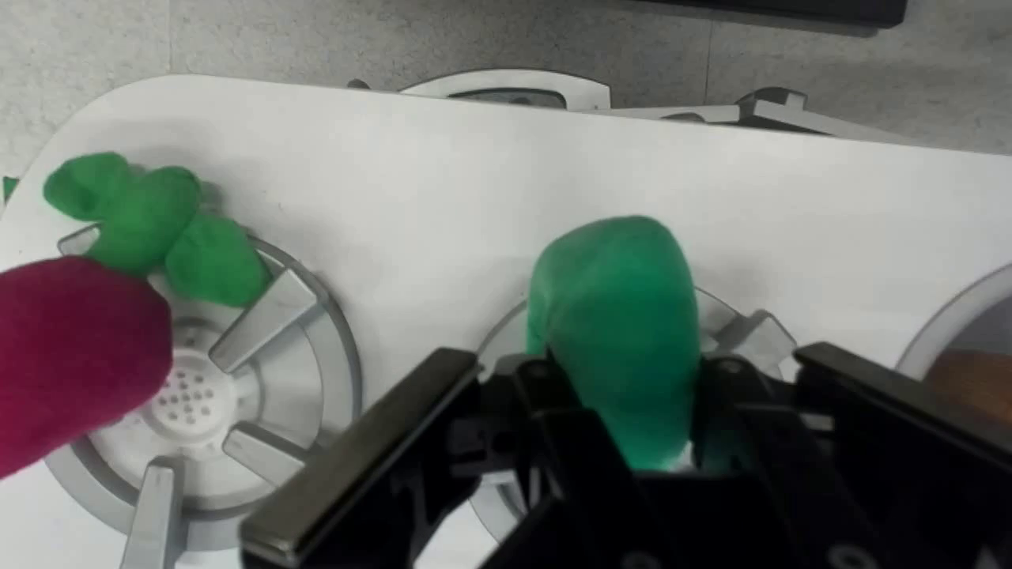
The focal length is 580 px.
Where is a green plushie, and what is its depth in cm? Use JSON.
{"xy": [216, 269], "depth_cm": 21.3}
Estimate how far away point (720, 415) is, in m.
0.104
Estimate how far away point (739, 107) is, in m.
0.326
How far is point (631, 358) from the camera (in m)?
0.140
